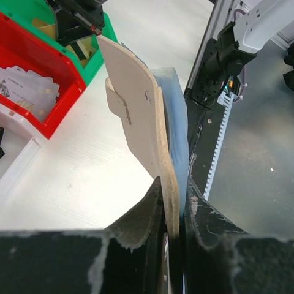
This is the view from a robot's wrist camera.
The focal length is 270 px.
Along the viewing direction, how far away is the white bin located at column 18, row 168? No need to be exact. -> Roughly 42 cm.
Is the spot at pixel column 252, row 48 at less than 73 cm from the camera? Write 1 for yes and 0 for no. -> 1
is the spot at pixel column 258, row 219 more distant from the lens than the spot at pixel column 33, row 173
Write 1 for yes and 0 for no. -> 1
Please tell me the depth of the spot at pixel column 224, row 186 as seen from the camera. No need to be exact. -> Roughly 60 cm.
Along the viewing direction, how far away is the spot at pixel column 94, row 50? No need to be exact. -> Roughly 54 cm.
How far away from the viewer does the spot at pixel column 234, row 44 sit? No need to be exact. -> Roughly 51 cm.
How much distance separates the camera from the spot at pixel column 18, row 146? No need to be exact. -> Roughly 46 cm.
